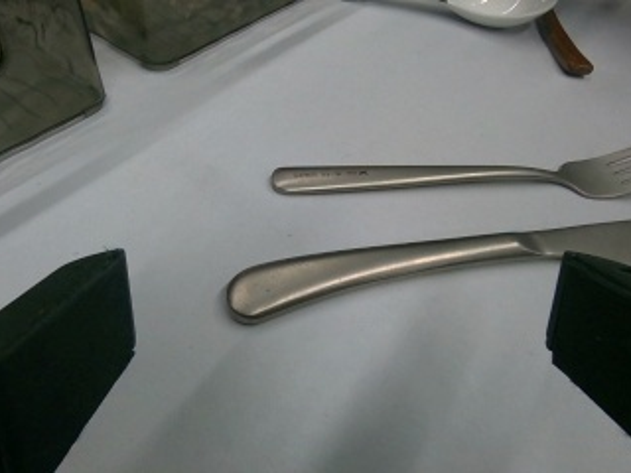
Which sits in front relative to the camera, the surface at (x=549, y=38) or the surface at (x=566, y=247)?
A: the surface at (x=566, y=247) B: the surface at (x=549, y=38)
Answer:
A
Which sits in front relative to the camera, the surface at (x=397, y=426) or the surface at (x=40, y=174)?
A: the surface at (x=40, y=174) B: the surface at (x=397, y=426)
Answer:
B
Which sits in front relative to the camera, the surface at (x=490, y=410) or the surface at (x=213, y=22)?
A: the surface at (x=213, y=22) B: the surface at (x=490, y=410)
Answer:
B
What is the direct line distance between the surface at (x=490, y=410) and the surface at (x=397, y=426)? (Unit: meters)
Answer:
0.03m.
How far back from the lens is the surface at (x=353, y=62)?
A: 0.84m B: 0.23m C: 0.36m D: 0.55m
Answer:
B
